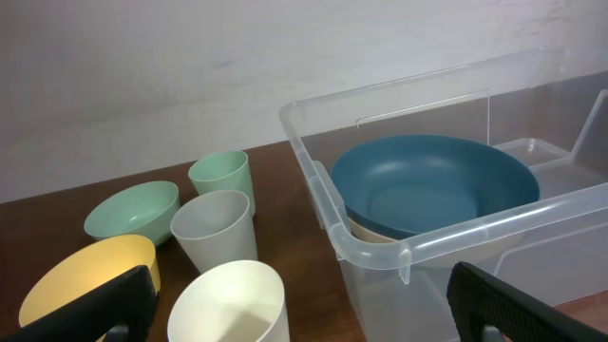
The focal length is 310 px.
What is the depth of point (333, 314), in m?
0.279
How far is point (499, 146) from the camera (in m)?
0.460
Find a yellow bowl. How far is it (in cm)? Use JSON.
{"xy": [121, 252], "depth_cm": 34.0}
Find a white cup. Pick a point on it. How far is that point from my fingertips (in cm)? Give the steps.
Where the fingertips would meet: pixel (302, 281), depth: about 9.5 cm
White cup: pixel (212, 222), depth: about 33.1 cm
Ahead = object depth - fingertip depth = 33.1 - 9.5 = 23.6 cm
Right of the fingertips: about -9.9 cm
Down from the fingertips: about 2.1 cm
Straight-line distance = sqrt(ahead^2 + right^2 + down^2) = sqrt(23.6^2 + (-9.9)^2 + 2.1^2) = 25.7 cm
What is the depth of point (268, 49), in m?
0.553
